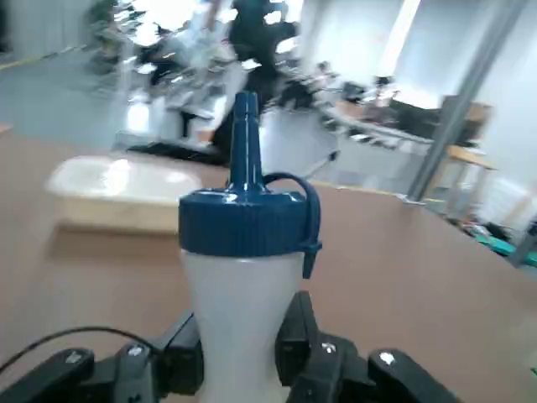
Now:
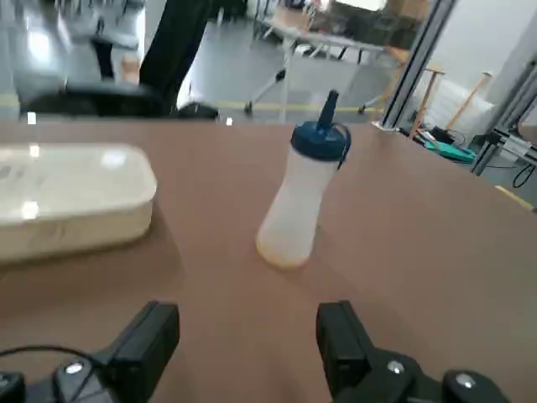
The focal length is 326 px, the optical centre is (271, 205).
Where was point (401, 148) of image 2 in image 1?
[422, 220]
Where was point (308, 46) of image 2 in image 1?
[364, 135]
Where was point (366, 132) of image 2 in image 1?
[389, 201]
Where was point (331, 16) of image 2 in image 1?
[386, 111]
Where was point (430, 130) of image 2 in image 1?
[484, 225]
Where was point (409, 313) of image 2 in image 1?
[378, 326]
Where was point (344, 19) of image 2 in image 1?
[398, 114]
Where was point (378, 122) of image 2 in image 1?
[405, 196]
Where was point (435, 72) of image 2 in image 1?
[485, 167]
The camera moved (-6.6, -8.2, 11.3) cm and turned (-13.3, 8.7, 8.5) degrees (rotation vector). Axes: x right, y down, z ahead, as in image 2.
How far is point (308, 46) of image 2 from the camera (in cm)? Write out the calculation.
Match in image 1: (364, 135)
Lens distortion: small
With the camera's turn undone = (364, 135) rotated by (13.3, -8.7, -8.5) degrees = (300, 43)
Parallax in x = 300 - 308 = -8 px, too small to triangulate
Depth by eye ≈ 422.5 cm
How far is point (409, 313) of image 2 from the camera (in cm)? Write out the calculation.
Match in image 1: (378, 326)
Lens distortion: small
With the camera's turn undone = (378, 326) rotated by (13.3, -8.7, -8.5) degrees = (331, 231)
Parallax in y = 231 - 313 = -82 px
Pixels from centre = 231 - 205 = 26 px
Depth = (focal length * move down - pixels from centre * move ahead) / parallax = (326 * (-8.2) - 26 * 11.3) / (-82) = (-2673.2 - 293.8) / (-82) = -2967 / (-82) = 36.2 cm
